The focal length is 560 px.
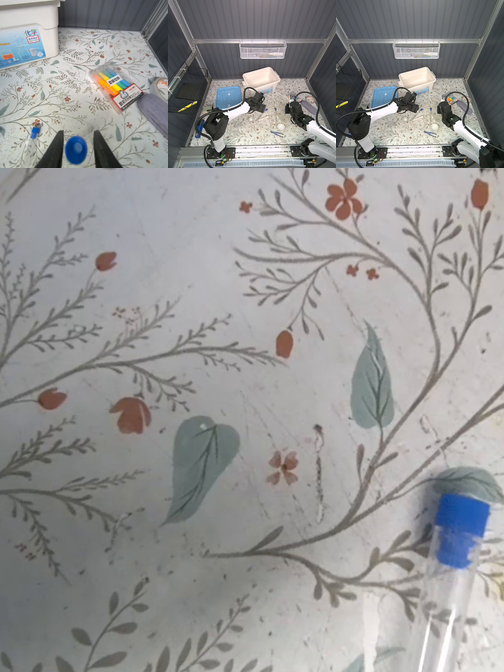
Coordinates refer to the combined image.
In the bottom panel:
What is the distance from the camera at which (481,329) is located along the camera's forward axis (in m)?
0.182

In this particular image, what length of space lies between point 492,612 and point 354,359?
0.089m

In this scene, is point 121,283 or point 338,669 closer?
point 338,669

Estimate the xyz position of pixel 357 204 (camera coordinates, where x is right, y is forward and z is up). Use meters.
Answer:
(0.037, 0.190, 0.067)

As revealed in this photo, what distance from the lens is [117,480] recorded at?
0.179 meters

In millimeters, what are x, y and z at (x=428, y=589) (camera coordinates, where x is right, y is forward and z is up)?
(57, 170, -51)

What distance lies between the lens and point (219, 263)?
0.189 m

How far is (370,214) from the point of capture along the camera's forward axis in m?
0.190

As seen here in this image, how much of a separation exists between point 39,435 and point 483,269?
152 mm

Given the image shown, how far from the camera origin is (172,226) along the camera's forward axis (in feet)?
0.627

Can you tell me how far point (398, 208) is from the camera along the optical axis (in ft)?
0.622

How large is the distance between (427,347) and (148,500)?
101mm

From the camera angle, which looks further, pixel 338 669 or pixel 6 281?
pixel 6 281

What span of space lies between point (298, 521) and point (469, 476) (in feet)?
0.190

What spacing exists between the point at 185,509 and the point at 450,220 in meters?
0.127

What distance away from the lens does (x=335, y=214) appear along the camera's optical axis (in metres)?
0.190

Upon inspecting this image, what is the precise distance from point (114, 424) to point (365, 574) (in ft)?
0.295

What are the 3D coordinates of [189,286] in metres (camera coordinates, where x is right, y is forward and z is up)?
(-0.018, 0.188, 0.039)

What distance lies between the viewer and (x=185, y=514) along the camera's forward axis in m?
0.177

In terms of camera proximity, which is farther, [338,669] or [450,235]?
[450,235]

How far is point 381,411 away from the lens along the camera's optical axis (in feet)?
0.589
